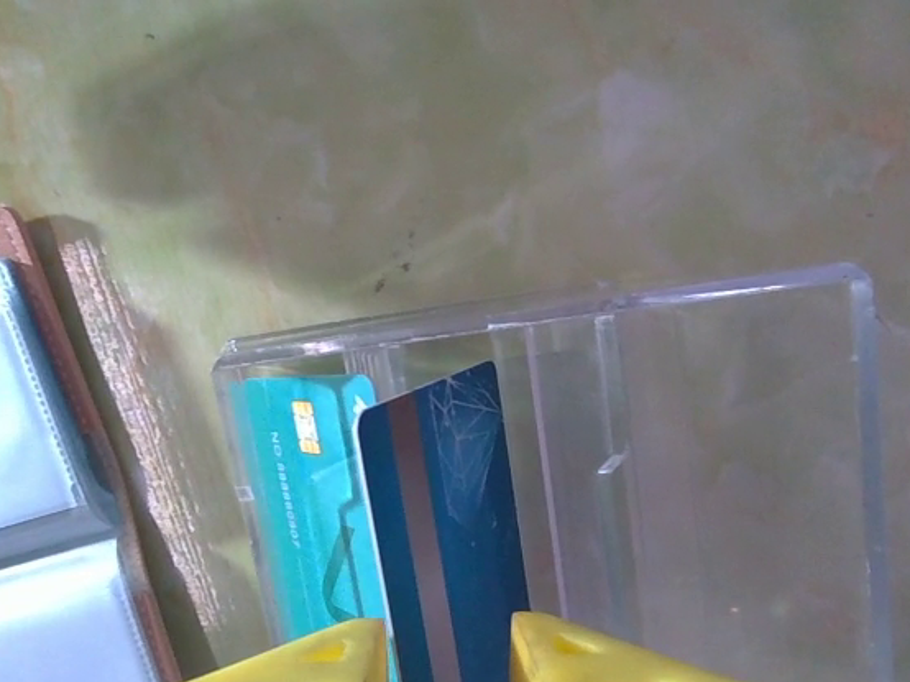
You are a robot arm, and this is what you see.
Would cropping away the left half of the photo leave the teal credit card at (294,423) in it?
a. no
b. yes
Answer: a
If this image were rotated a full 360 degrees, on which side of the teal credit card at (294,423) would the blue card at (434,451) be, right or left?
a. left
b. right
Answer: b
